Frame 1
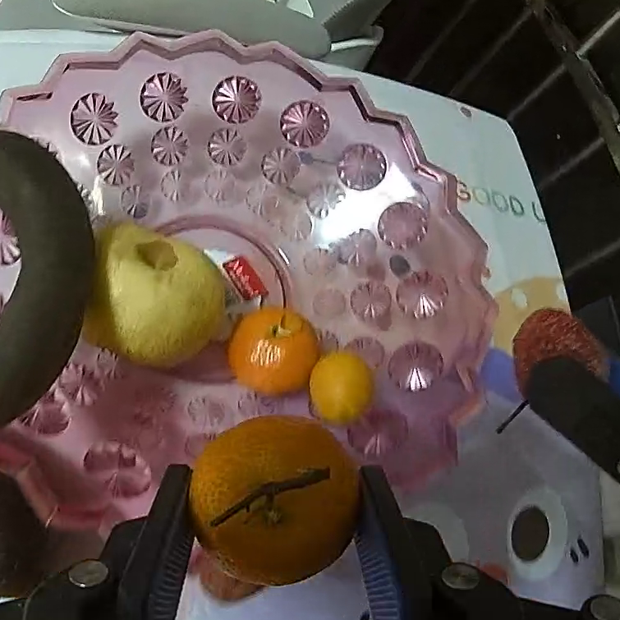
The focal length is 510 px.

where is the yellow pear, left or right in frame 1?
left

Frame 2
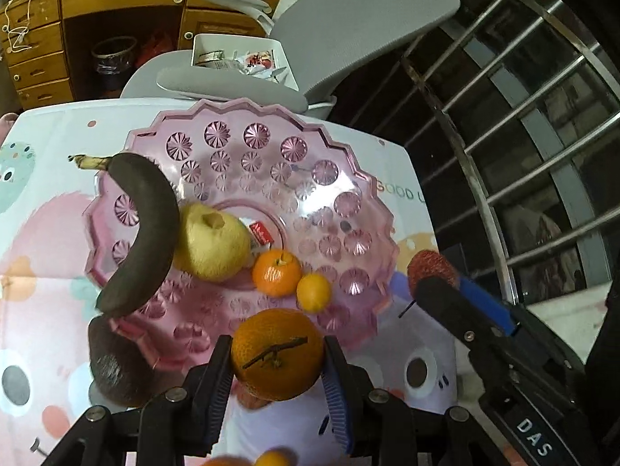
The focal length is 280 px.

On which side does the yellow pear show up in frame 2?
left

